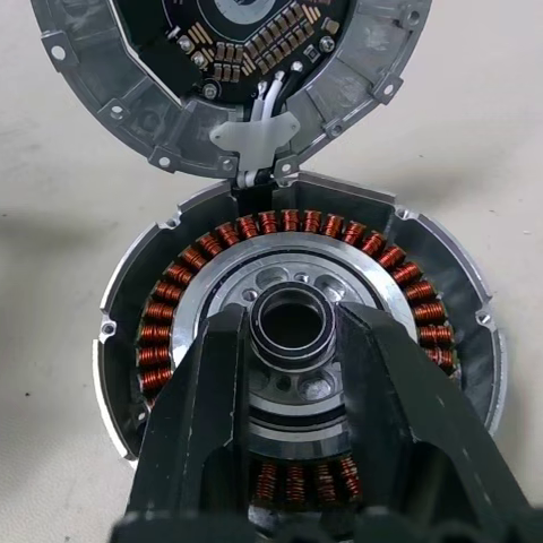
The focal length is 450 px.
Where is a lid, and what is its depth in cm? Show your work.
Location: (231, 89)
Edge pixels: (76, 93), (395, 93)
Size in the image = 395 - 76 = 319 px
Actual size ≈ 7.9 cm
Depth = focal length × actual size / size in the image = 450 × 7.9 / 319 = 11.1 cm
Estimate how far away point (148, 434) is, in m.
0.063
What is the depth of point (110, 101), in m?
0.102
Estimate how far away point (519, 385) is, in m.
0.120
